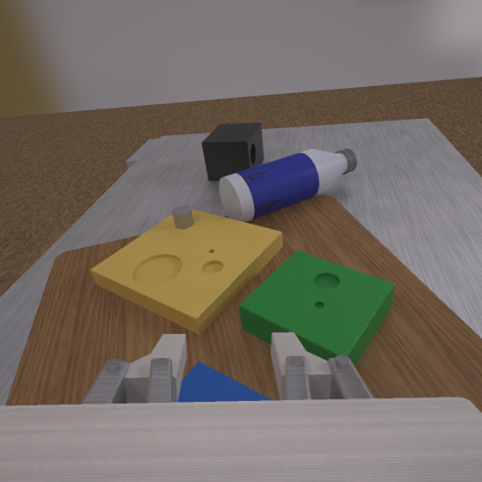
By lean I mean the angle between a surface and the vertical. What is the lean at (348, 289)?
approx. 90 deg
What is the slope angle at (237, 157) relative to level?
approx. 90 deg
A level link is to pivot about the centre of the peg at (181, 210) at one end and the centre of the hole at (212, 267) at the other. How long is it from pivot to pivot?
approx. 0.089 metres
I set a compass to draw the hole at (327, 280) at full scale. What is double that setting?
approx. 0.020 metres
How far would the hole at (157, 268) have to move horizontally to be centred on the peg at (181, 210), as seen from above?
approx. 0.078 metres
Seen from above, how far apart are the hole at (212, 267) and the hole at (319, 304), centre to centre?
approx. 0.107 metres
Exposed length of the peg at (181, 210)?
approx. 0.018 metres
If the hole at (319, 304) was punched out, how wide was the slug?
approx. 0.007 metres
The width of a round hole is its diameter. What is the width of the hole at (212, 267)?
approx. 0.020 metres
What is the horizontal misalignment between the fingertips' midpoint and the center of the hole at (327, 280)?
approx. 0.139 metres
